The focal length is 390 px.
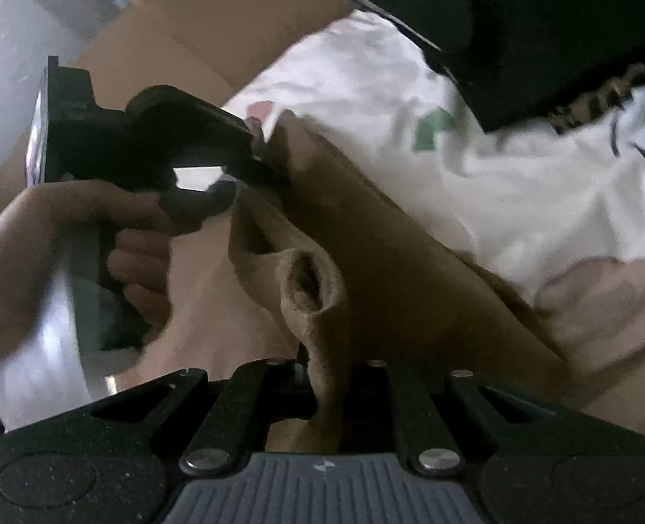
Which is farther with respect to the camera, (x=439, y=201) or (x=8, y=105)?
(x=8, y=105)

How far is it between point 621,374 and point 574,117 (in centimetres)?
14.2

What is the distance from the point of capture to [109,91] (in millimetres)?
478

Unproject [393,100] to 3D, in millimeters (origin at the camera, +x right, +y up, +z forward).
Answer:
(57, 129, 299)

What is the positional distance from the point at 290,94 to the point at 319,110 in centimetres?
6.8

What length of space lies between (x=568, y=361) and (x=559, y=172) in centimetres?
10.1

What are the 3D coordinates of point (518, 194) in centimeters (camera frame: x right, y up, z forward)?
(10.4, 3.5, 19.2)

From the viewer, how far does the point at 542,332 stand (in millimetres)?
155

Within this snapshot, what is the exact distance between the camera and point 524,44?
19.3 cm

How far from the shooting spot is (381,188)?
0.260 meters

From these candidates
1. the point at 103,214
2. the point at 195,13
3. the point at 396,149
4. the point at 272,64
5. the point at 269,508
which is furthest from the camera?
the point at 272,64

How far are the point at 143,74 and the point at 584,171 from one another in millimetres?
527

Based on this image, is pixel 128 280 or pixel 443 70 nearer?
pixel 128 280

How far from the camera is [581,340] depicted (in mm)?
142

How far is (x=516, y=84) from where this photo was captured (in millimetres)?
203

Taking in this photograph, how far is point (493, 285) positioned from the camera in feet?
0.562

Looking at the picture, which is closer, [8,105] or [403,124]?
[403,124]

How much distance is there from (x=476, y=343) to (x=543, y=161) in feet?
0.359

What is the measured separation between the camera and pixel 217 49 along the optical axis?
1.472 ft

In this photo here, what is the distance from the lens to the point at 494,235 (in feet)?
0.621

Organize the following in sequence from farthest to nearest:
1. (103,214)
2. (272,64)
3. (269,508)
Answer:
(272,64)
(103,214)
(269,508)

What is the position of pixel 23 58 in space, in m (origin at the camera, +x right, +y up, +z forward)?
(-0.486, 0.322, 0.444)

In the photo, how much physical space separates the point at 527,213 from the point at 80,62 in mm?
577
